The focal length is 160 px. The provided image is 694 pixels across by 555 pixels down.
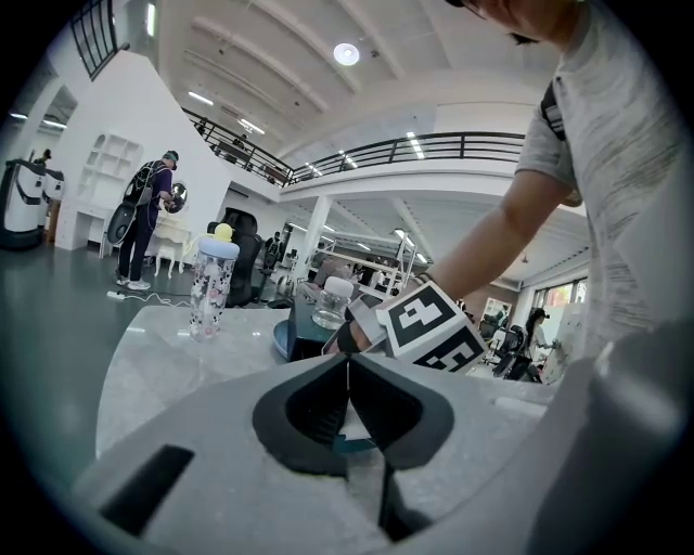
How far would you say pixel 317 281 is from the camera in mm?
2253

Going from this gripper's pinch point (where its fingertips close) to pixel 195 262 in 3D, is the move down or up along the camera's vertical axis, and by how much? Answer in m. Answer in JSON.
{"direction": "up", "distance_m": 0.077}

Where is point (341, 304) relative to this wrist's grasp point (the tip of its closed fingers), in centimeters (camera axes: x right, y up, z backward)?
(-2.4, -1.2, -25.0)

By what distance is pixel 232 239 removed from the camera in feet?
3.744

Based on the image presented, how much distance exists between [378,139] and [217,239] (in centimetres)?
639.2

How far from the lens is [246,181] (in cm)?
399.7

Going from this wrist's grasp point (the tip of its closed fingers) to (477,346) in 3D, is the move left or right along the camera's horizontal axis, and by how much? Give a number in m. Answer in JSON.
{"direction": "right", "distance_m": 0.106}

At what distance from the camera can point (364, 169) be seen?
2824mm

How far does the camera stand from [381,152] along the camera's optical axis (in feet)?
10.271

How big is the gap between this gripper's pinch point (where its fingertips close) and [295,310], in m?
0.307

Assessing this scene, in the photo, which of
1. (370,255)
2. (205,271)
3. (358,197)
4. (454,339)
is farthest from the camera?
(370,255)

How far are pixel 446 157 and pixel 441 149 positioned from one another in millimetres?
203

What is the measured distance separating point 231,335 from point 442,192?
8.642ft

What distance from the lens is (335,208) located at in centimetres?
442.3

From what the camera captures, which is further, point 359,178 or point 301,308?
point 359,178

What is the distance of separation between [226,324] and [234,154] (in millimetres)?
5721

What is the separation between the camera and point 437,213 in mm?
3247

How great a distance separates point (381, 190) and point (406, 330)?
115.65 inches

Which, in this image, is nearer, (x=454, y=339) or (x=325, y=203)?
(x=454, y=339)

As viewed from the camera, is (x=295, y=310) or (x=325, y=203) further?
(x=325, y=203)

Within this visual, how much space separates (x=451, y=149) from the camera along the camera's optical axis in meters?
2.078

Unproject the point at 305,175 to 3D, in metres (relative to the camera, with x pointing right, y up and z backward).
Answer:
(-1.346, 3.136, -4.595)

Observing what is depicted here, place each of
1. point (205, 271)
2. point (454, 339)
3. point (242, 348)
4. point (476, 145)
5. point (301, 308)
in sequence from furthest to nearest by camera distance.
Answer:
point (476, 145) > point (301, 308) > point (242, 348) > point (205, 271) > point (454, 339)

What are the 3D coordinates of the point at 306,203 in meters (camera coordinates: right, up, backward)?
(-1.269, 2.175, -4.660)

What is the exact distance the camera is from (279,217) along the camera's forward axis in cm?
585.0

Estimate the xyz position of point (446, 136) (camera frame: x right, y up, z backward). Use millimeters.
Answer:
(1732, 2455, -2110)

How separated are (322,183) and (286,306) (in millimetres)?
2884
